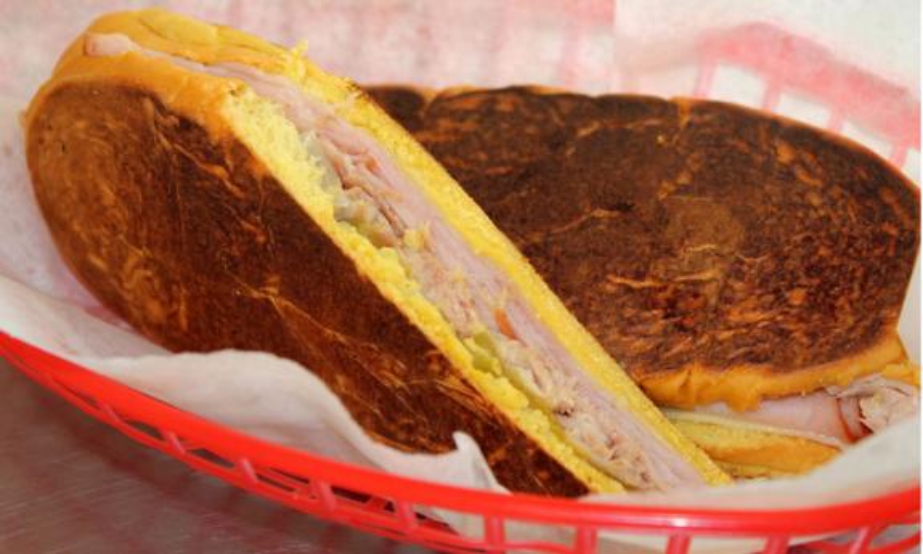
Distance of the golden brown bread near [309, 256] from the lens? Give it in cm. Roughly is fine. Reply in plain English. From where the picture was taken, the golden brown bread near [309, 256] is about 32 centimeters away.
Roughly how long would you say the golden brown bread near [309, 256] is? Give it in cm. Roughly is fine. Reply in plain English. Taking its longest dimension, the golden brown bread near [309, 256] measures about 16 centimeters.
